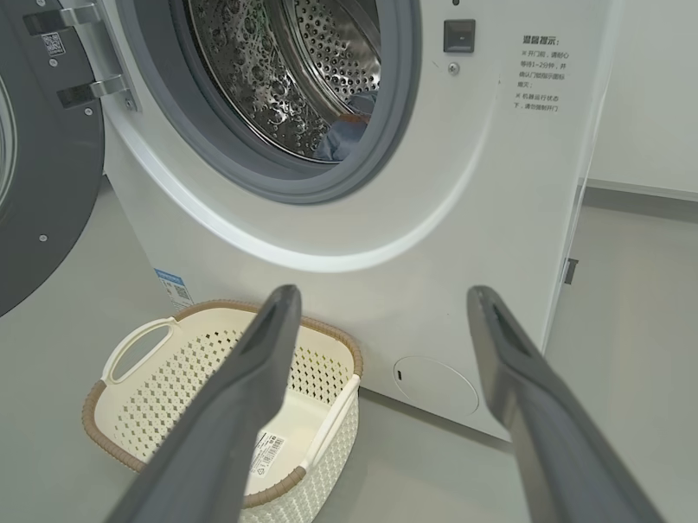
The distance between the lens and the spot at pixel column 281, row 171 is 495 mm.
The vector from the spot at pixel column 281, row 171 to the metal hinge @ column 108, row 55 has a length of 228 mm.
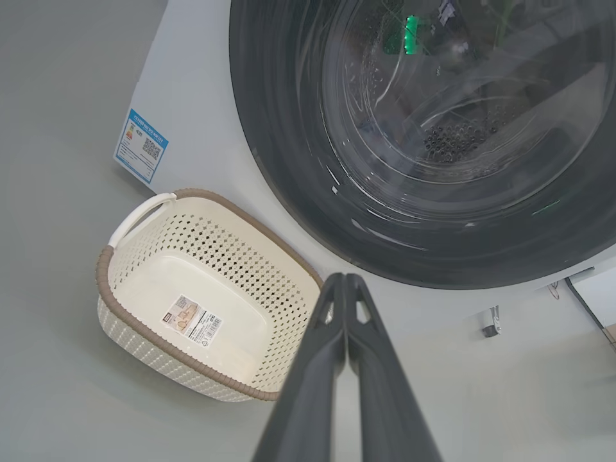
The distance between the lens and the door @ column 274, row 160 is 405 mm.
The vector from the spot at pixel column 246, row 44 to the spot at pixel column 298, row 281 has a length of 343 mm.
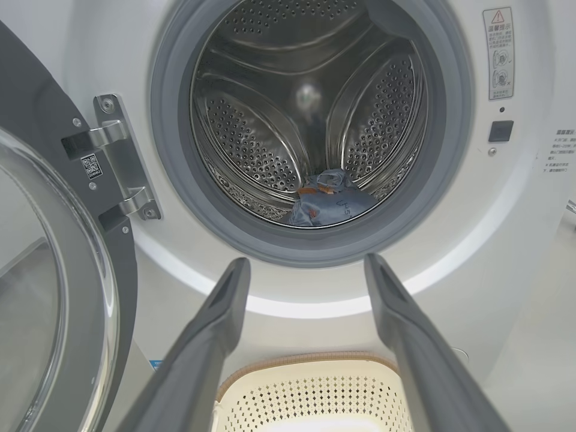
The distance between the lens and the spot at pixel column 333, row 71 is 583 mm.
The vector from the clothes @ column 327, row 203 to the spot at pixel column 6, row 395 has a length of 424 mm.
